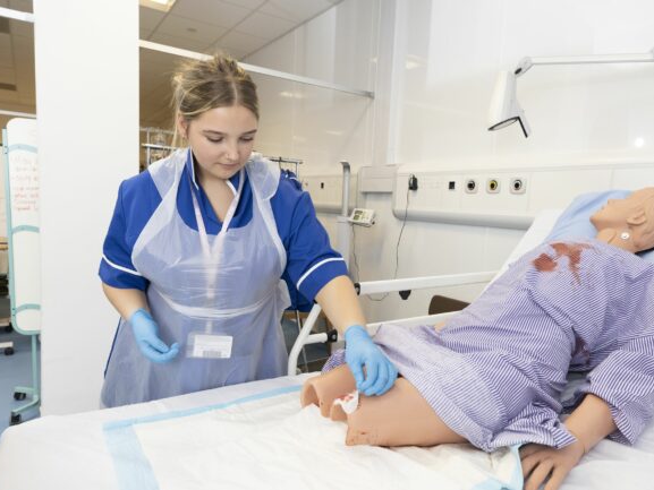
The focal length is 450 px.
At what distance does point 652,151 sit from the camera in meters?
1.64

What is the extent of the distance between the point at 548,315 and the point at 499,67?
1662 millimetres

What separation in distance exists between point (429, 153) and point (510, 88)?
1.19 metres

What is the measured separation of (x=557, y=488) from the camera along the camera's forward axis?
0.74 m

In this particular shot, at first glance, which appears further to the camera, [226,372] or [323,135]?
[323,135]

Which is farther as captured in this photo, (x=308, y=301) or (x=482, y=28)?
(x=482, y=28)

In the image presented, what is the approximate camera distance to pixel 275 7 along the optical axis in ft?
11.7

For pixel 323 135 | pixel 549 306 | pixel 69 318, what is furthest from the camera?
pixel 323 135

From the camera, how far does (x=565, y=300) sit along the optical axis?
1.02m

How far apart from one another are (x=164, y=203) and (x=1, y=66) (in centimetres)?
595

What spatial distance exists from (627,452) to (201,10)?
13.0ft

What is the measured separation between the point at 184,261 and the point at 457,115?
192 centimetres

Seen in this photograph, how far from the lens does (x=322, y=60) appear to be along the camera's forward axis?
3.72 meters

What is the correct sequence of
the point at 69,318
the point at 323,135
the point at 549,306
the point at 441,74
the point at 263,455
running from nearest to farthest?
the point at 263,455, the point at 549,306, the point at 69,318, the point at 441,74, the point at 323,135

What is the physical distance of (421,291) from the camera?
276 cm

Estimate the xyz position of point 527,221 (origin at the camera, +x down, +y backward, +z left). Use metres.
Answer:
(-0.11, -2.01, -0.91)

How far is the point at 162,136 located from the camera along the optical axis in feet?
11.9

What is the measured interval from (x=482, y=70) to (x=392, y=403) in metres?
2.05

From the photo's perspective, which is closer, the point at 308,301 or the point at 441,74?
the point at 308,301

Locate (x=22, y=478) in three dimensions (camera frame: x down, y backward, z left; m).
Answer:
(0.35, -0.70, 0.46)

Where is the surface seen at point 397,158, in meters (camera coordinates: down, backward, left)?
(-0.57, -2.97, -0.47)

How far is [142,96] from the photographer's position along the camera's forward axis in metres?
6.92

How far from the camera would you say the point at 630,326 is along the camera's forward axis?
107 centimetres
